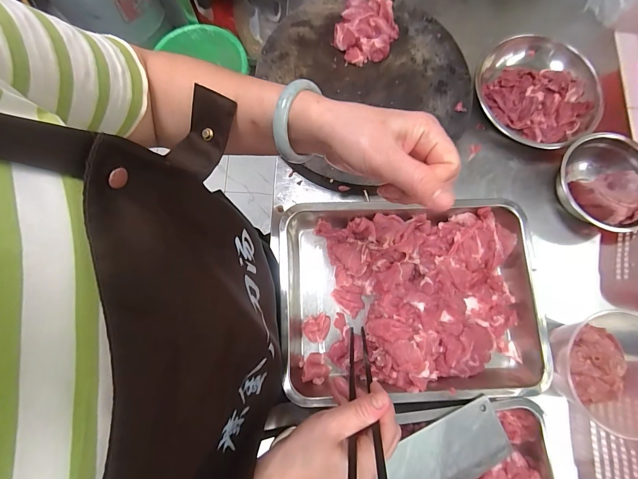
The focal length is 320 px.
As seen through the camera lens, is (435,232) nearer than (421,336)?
No

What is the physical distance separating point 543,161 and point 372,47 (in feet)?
1.06

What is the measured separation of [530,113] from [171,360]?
610 mm

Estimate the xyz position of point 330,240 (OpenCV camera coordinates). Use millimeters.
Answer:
(17, 1, 479)

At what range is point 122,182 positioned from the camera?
6.95 inches

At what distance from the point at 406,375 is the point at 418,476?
10.9 cm

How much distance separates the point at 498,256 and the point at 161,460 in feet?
1.47

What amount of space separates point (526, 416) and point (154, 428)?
46.8cm

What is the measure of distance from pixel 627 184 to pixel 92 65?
0.62m

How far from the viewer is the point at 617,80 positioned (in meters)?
0.61

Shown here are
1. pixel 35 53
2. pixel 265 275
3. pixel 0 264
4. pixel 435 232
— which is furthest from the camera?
pixel 435 232

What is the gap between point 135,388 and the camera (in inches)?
5.64

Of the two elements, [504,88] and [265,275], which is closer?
[265,275]

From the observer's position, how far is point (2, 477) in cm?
12.7

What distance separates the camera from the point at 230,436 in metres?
0.29

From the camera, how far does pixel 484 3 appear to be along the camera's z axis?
60.2 cm

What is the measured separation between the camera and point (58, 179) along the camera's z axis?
160mm

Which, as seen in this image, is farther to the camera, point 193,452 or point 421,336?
point 421,336

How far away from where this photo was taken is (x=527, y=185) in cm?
52.2

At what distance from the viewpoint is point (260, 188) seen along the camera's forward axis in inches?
52.33

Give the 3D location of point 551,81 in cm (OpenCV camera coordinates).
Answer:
(38.3, -26.1, 53.2)

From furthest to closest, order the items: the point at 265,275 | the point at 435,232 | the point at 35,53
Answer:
the point at 435,232
the point at 265,275
the point at 35,53

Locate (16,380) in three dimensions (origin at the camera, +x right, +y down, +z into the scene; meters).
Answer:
(-0.128, 0.059, 0.136)
